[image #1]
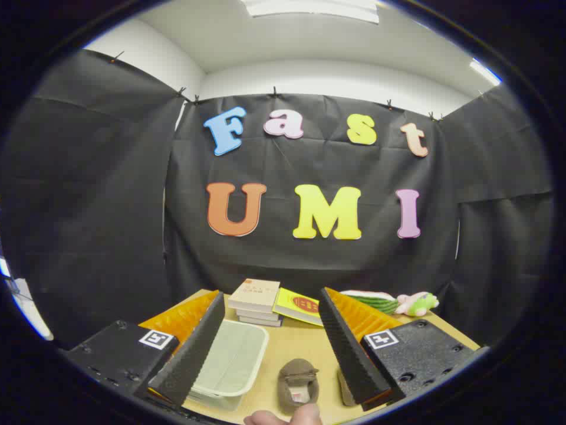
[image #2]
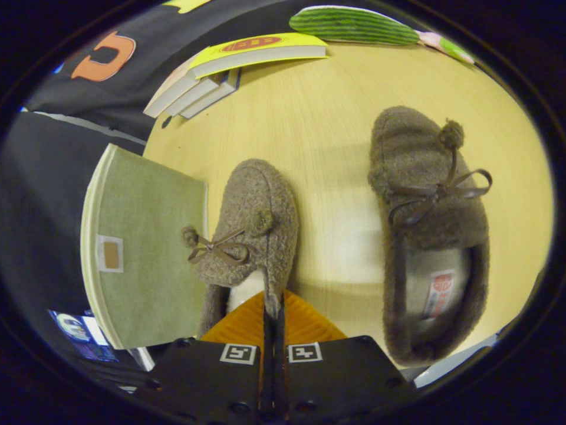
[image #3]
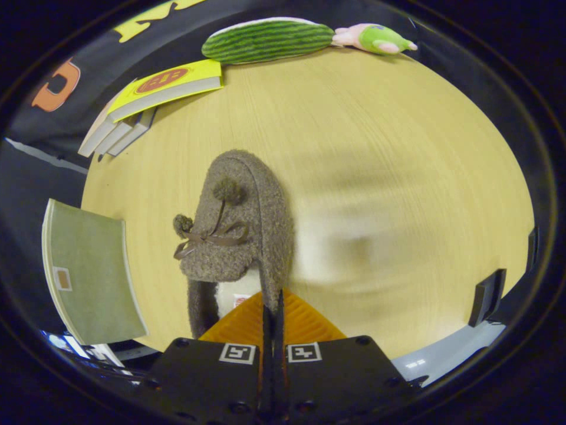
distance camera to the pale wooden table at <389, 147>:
18 cm.
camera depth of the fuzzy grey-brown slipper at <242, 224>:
15 cm.
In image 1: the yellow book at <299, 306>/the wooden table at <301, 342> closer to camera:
The wooden table.
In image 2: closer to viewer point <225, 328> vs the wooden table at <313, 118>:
Point <225, 328>.
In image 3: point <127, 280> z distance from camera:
25 cm.
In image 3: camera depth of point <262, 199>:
16 cm.
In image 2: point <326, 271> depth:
18 cm.
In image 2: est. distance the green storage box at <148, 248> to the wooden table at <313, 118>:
28 cm.
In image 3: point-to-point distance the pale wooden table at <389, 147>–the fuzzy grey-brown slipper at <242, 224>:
18 cm.
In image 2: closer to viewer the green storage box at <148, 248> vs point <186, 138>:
The green storage box at <148, 248>.
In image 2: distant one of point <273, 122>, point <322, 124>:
Point <273, 122>.
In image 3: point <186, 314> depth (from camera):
21 cm.
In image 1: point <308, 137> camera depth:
104 cm.
